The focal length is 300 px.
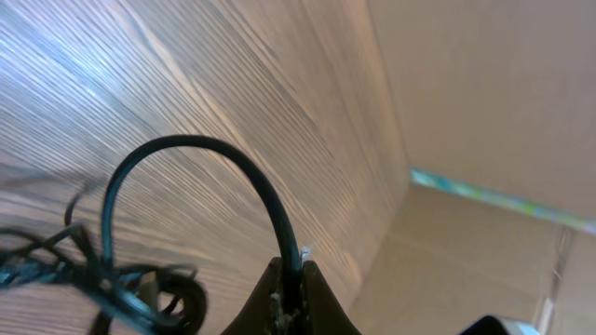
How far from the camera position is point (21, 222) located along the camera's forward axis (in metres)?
0.259

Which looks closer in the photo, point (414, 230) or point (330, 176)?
point (330, 176)

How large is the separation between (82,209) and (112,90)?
4.71 inches

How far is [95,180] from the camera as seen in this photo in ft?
0.967

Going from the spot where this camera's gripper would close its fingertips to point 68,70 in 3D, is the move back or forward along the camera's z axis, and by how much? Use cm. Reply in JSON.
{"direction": "forward", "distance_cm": 16.2}

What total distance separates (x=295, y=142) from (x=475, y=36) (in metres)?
0.367

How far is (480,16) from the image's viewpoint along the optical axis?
1.624 feet

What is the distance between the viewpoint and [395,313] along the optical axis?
34.16 inches

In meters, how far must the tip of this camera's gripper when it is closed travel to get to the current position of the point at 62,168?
0.279

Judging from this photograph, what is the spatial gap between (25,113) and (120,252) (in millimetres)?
166

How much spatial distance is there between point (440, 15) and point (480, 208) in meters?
0.641

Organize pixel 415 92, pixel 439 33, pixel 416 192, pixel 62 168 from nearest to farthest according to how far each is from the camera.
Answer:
pixel 62 168 < pixel 439 33 < pixel 415 92 < pixel 416 192

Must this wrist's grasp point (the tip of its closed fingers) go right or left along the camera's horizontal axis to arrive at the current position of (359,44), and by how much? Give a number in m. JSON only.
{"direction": "right", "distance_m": 0.121}

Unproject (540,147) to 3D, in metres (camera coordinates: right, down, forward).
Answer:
(0.526, -0.044, 0.652)

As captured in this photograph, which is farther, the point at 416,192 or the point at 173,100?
the point at 416,192

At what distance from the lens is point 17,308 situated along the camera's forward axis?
0.273m

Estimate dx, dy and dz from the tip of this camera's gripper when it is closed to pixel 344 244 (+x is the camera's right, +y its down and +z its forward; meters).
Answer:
(0.116, 0.160, 0.673)

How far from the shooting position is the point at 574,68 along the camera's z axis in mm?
484

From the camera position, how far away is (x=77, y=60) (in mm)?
260

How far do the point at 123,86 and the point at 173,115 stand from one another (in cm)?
6.0

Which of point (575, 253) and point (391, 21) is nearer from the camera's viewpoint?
point (391, 21)

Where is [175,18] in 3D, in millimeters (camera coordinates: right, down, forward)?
(-129, -157, 314)

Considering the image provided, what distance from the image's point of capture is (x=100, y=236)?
0.310 metres

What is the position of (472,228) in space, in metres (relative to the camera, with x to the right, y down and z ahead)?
(0.523, 0.183, 0.905)

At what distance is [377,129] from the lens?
748mm

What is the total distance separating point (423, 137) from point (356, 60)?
36.1 centimetres

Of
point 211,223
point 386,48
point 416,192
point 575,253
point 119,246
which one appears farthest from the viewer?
point 416,192
